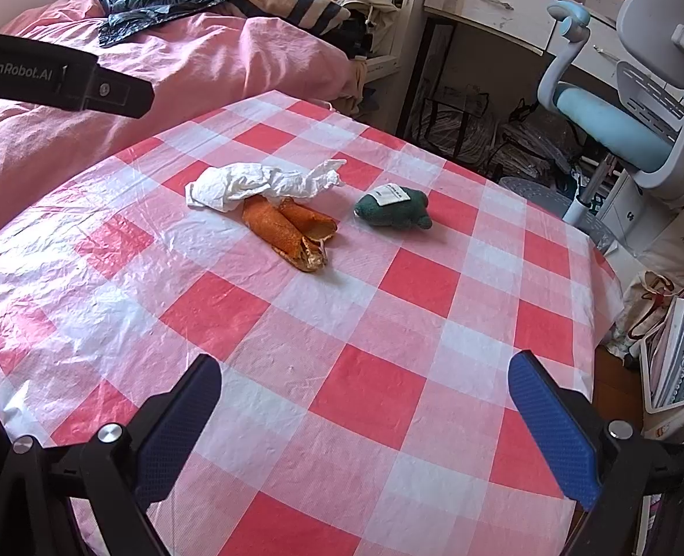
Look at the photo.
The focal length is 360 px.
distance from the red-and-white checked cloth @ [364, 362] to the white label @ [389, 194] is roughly 15.2 centimeters
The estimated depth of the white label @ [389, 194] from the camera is 29.9 centimeters.
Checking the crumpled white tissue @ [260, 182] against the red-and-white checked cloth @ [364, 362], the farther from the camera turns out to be the crumpled white tissue.
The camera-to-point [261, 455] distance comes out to 16.5 centimeters.
